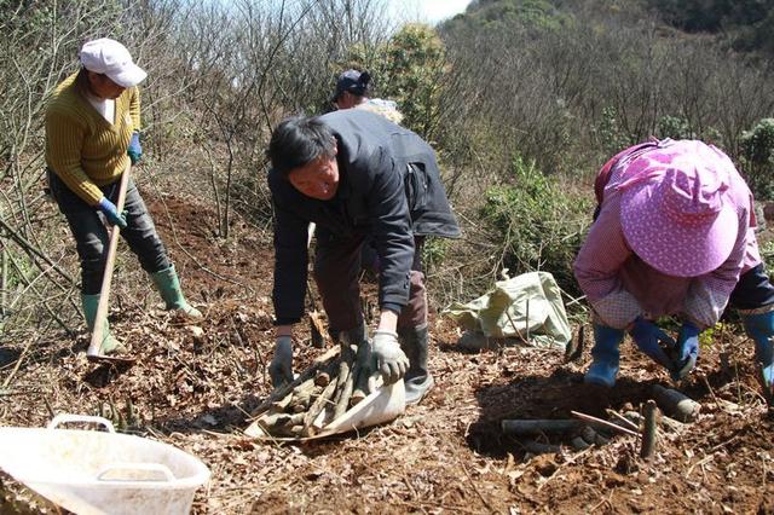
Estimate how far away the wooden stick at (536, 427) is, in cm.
350.4
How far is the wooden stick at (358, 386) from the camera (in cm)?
360.2
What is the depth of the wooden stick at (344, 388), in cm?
358.8
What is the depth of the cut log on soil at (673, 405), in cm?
354.5
